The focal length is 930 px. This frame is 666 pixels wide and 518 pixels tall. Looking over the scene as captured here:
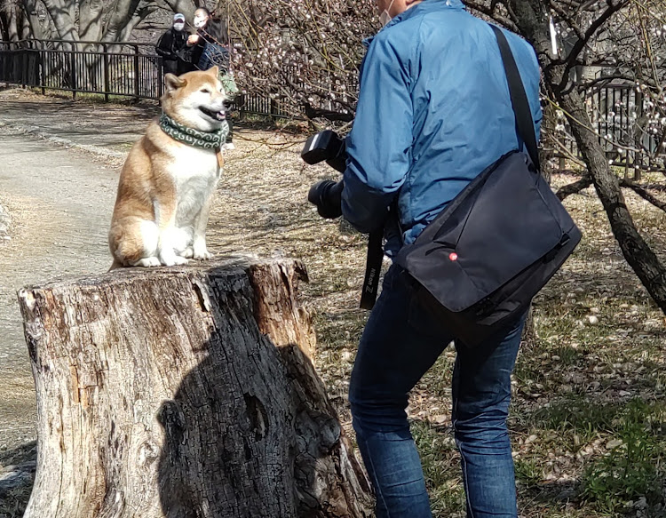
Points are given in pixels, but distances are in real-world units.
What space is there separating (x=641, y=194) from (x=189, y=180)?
8.39ft

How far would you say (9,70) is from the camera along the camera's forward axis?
91.2 feet

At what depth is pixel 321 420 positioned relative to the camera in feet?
13.3

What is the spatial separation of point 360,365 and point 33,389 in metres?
4.02

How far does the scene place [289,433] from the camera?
3955mm

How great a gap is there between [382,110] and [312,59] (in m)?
7.00

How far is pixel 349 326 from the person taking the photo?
7.31 metres

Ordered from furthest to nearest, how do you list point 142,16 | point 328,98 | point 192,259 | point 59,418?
1. point 142,16
2. point 328,98
3. point 192,259
4. point 59,418

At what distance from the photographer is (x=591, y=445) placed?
187 inches

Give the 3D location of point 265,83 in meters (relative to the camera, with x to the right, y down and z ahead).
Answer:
(-0.75, -1.94, 10.38)

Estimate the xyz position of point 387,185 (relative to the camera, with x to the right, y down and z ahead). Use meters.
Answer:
(0.16, -0.21, 2.71)

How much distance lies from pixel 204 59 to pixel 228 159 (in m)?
1.74

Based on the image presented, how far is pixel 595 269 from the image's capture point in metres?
8.21

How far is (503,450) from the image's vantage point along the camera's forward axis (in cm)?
312

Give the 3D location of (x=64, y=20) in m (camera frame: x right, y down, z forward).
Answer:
(-8.18, -7.24, 28.45)

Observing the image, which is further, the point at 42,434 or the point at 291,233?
the point at 291,233

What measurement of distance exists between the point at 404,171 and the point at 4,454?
11.7ft

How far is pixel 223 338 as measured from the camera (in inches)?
154

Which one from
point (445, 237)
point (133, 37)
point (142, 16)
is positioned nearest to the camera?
point (445, 237)

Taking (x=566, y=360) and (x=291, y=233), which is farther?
(x=291, y=233)

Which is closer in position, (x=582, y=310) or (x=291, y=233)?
(x=582, y=310)

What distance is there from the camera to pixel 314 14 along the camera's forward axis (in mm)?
8633

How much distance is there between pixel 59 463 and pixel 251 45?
27.4 ft
